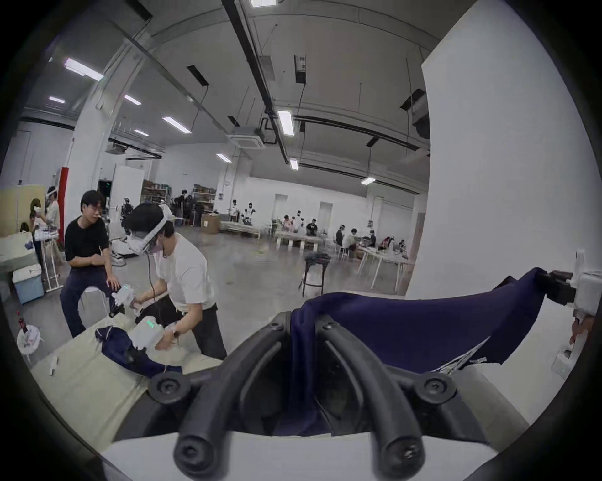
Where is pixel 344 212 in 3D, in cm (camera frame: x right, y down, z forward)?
(191.5, -128.0, 770.6)

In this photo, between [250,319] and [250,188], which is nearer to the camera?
[250,319]

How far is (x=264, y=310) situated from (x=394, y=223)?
7429 millimetres

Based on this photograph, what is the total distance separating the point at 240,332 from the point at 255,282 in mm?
1511

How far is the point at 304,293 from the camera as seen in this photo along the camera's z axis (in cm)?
289.6

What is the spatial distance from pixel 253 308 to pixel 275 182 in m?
6.300

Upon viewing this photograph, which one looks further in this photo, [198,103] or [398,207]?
[398,207]

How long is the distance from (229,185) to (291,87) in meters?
5.062

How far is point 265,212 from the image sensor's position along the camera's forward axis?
300.77 inches

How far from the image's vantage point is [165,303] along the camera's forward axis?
3.086 feet

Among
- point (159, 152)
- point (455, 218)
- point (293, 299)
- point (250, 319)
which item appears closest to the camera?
point (455, 218)

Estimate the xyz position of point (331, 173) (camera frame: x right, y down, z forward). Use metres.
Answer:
(1.362, -3.091, 7.662)

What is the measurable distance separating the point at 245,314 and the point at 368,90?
6.106 meters

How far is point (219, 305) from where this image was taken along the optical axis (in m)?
2.163

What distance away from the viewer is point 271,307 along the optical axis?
2435 millimetres

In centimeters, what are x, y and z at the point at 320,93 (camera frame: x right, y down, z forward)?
(58.3, -453.6, 422.5)

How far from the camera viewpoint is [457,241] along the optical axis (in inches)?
30.29

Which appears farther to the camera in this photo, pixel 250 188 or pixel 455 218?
pixel 250 188

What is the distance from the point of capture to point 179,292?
85.7 centimetres

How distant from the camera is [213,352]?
0.831 m

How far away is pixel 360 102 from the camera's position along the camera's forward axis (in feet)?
13.899

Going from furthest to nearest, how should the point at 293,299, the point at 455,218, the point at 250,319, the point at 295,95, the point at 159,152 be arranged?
the point at 159,152, the point at 295,95, the point at 293,299, the point at 250,319, the point at 455,218

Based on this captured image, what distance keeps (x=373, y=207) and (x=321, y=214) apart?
2.525 metres
